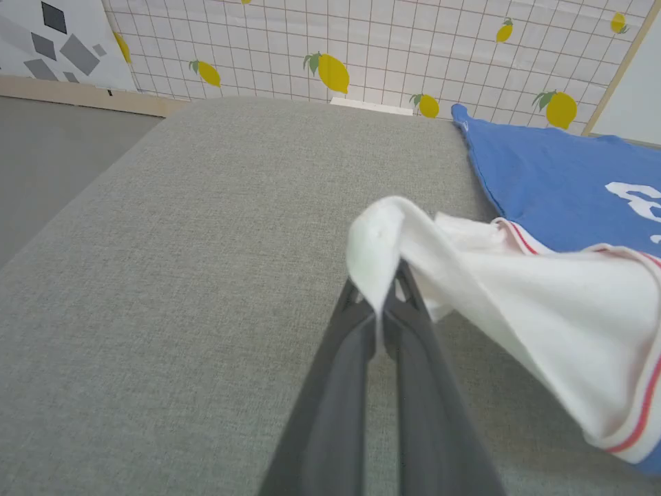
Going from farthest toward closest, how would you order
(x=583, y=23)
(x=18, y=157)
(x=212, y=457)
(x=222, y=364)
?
(x=18, y=157) → (x=583, y=23) → (x=222, y=364) → (x=212, y=457)

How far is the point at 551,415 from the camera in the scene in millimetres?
166

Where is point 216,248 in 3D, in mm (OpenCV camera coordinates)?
(-78, 0, 244)

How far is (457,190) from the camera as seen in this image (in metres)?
0.279

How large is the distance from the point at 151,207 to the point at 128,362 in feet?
0.425

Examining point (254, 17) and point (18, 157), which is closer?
point (254, 17)

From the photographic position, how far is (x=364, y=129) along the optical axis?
0.356 m

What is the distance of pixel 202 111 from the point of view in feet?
1.308

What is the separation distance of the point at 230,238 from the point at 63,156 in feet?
2.922

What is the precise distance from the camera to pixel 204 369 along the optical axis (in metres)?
0.191

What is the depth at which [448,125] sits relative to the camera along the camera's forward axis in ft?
1.236

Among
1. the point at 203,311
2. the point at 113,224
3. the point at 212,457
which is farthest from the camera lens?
the point at 113,224

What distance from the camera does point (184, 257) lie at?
0.241 metres

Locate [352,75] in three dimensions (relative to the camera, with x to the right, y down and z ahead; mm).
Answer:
(52, -414, 794)

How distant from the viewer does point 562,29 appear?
62.4cm

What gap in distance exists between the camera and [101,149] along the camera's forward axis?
0.904 m

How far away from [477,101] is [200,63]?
685mm

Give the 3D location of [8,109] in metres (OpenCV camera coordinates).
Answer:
(-0.931, -0.401, 1.016)

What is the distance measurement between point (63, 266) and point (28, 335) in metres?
0.051

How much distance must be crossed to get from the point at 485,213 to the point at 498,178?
50 mm

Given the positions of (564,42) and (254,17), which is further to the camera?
(254,17)

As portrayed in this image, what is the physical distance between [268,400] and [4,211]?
88.8 cm

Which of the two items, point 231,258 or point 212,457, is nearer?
point 212,457
